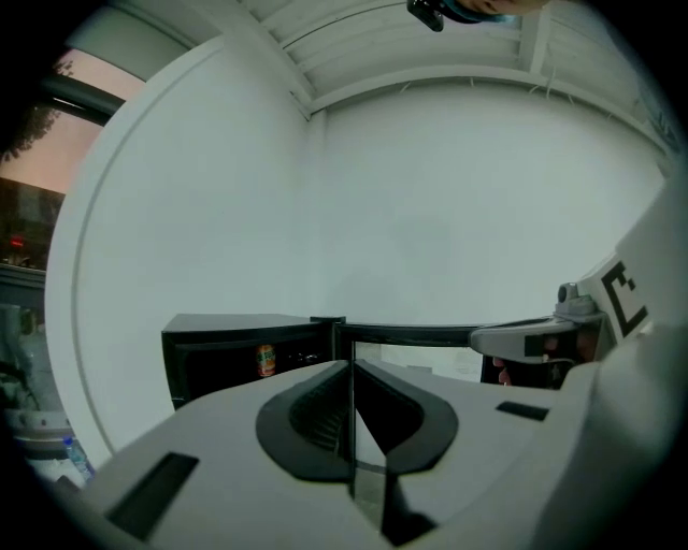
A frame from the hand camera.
Query: Which of the can at (266, 360) and the spot at pixel (419, 208) is at the greater distance from the camera? Reply in plain English.
Result: I think the spot at pixel (419, 208).
Query: Depth reading at the spot at pixel (403, 315)? No need to be exact. Reply in plain English.
Result: 693 mm from the camera.
Query: Camera-to-spot at pixel (242, 306) range? No need to be exact. Reply in plain English.
Result: About 608 mm.
Query: What is the distance between the camera and the spot at pixel (260, 363)? No need to be exact. Reply in plain English.
Result: 395 mm, roughly.
